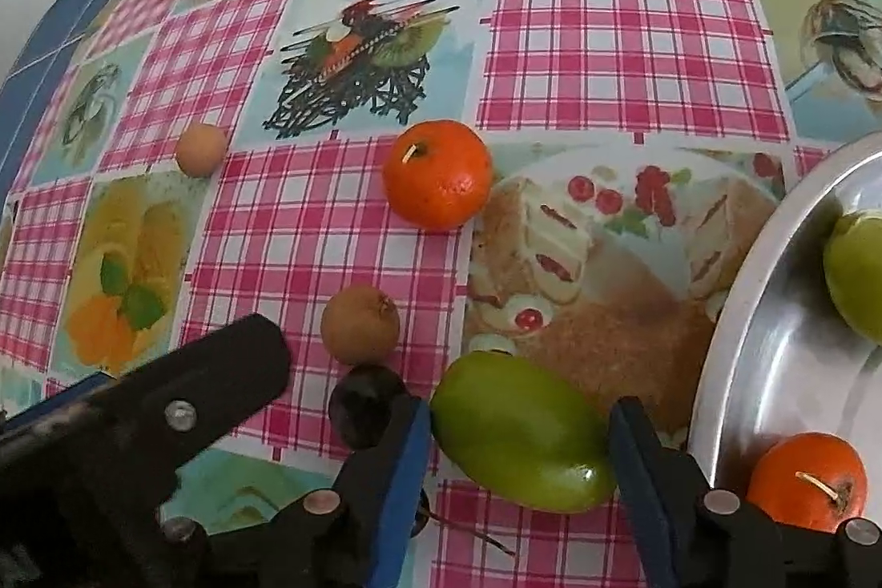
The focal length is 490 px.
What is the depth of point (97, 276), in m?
0.198
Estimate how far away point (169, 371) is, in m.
0.072
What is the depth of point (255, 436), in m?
0.161
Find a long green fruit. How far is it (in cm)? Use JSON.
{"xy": [525, 445], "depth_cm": 11.6}
